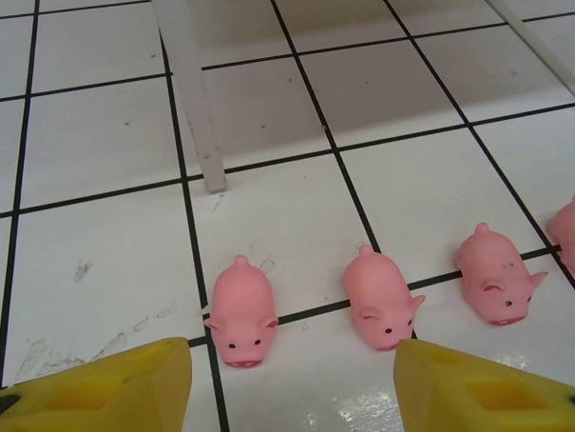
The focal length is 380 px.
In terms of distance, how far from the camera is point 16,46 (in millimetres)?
295

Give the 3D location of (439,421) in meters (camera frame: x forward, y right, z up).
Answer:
(0.068, 0.028, -0.038)

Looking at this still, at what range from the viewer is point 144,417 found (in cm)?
6.6

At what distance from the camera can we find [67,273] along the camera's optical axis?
0.20 meters

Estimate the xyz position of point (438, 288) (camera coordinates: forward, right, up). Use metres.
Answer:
(0.204, 0.082, -0.040)

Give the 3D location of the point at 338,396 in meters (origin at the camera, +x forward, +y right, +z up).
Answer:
(0.176, 0.024, -0.085)

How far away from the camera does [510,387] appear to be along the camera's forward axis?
0.07 metres

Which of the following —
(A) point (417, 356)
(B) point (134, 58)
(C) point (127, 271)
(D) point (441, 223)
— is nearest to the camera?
(A) point (417, 356)

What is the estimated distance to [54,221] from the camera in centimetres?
21.8

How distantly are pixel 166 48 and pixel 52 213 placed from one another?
0.14 metres

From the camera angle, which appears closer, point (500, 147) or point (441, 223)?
point (441, 223)

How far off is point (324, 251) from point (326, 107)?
0.11m

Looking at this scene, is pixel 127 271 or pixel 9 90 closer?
pixel 127 271

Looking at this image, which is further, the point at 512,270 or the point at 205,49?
the point at 205,49

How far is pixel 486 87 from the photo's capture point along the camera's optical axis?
28.6 cm

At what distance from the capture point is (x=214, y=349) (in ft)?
0.61

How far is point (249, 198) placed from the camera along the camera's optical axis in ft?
0.75

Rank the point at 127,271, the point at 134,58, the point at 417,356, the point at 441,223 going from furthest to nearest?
1. the point at 134,58
2. the point at 441,223
3. the point at 127,271
4. the point at 417,356

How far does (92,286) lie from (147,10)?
0.25m

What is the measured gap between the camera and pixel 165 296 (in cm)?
19.8

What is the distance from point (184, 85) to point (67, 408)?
0.13 m

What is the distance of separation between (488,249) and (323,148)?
4.60 inches

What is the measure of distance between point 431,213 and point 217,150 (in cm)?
13.2
